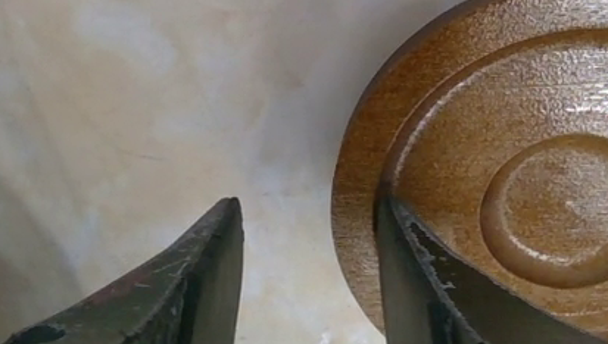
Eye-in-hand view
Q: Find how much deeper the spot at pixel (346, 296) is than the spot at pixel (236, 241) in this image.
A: 4.6 cm
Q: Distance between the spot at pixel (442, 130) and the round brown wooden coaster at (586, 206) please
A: 3.9 cm
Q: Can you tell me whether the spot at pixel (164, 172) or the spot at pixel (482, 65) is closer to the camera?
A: The spot at pixel (482, 65)
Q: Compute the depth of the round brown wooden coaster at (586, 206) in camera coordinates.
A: 14.6 cm
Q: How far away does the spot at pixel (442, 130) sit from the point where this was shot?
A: 14.2 cm
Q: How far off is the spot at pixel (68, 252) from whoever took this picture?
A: 18.4 cm
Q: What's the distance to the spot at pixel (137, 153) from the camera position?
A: 16.6 cm
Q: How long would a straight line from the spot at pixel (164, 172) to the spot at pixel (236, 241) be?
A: 4.6 cm
